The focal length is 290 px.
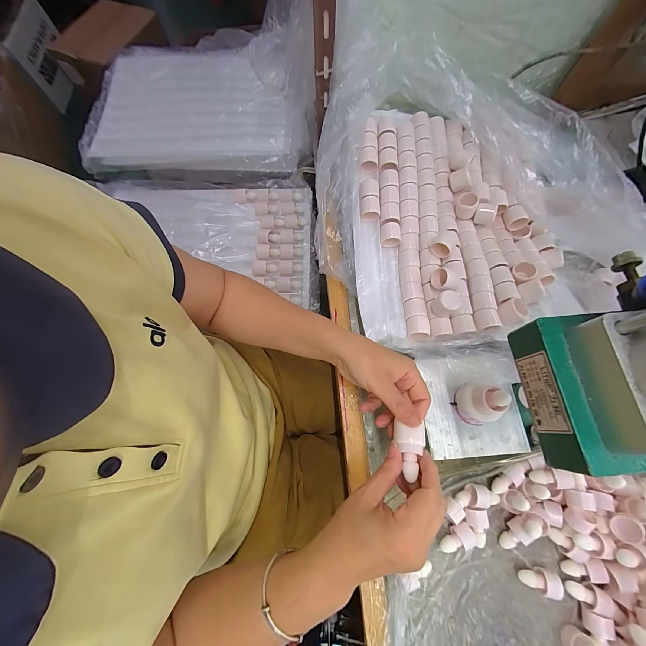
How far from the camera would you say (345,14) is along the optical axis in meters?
0.385

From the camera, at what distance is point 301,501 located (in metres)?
0.425

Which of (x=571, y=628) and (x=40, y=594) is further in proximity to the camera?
(x=571, y=628)

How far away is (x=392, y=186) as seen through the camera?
45.2cm

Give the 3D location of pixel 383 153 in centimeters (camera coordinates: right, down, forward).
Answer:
(9.7, -27.2, 46.2)

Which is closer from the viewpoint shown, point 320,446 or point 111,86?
point 320,446

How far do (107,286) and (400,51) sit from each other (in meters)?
0.505

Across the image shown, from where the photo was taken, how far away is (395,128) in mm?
476

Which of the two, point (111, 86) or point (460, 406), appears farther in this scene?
point (111, 86)

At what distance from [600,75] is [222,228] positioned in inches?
29.70

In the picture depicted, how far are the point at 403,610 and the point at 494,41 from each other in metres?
0.827

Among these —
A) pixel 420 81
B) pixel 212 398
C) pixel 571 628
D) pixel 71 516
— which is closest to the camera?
pixel 71 516

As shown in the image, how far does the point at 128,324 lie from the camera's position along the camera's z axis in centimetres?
21.4

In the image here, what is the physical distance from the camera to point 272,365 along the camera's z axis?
19.44 inches

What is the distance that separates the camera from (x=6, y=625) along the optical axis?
129mm

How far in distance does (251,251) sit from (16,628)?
1.779 ft

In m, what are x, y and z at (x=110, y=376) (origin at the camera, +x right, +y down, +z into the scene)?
(-0.133, 0.034, 0.180)

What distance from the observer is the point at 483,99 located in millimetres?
450

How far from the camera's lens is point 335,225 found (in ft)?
1.462

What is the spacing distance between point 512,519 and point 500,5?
2.410 feet

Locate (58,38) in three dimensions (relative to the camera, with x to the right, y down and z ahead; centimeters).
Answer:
(-132.4, -142.7, 143.9)

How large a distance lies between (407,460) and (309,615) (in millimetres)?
150

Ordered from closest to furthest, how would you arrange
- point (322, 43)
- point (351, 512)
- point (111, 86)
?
point (351, 512) < point (322, 43) < point (111, 86)
